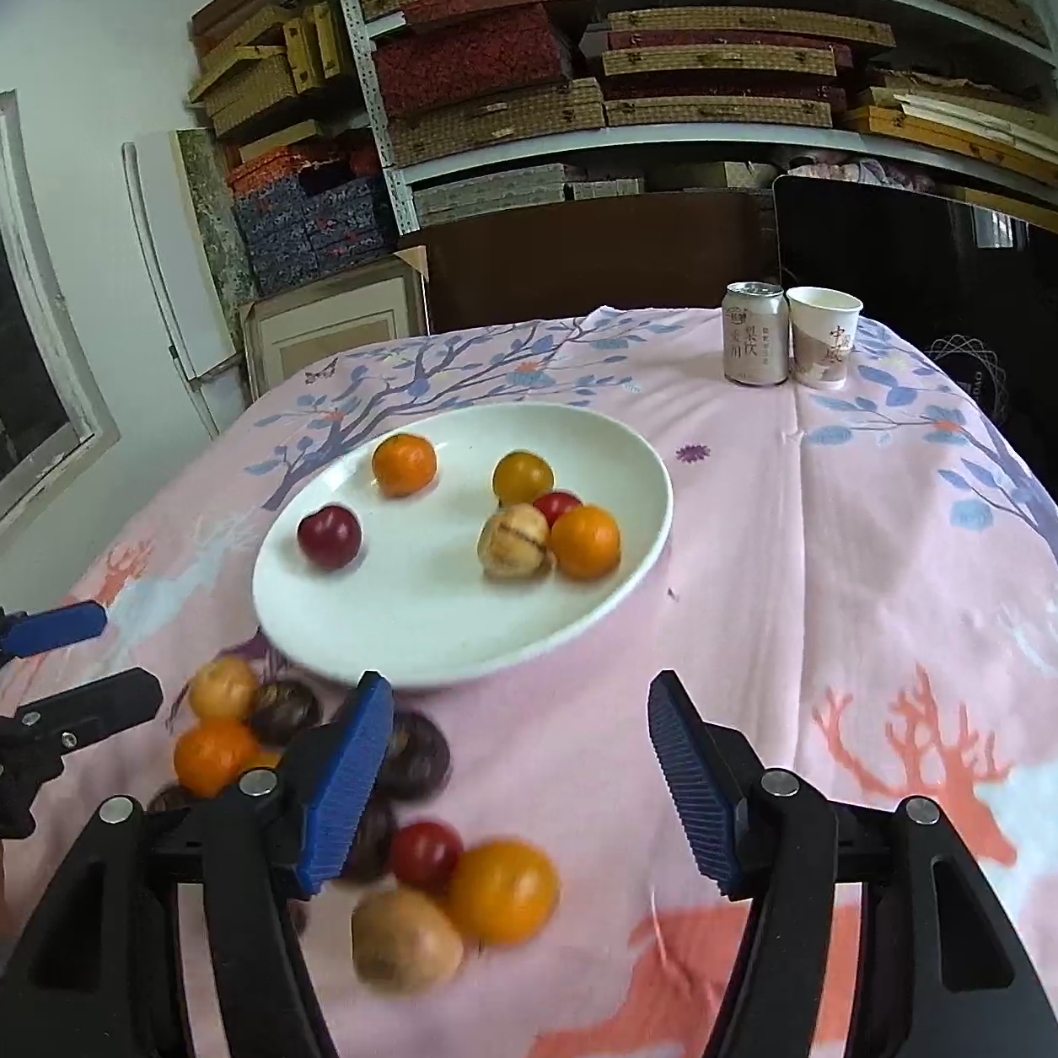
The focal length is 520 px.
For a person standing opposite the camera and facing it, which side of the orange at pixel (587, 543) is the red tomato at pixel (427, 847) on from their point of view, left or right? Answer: Right
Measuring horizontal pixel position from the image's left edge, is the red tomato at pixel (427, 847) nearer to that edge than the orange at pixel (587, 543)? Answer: Yes
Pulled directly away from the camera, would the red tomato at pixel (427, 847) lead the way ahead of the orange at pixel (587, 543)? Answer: No
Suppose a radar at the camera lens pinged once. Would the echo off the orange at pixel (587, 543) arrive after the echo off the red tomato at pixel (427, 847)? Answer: Yes
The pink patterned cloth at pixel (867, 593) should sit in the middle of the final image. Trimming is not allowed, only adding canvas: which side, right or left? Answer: Right
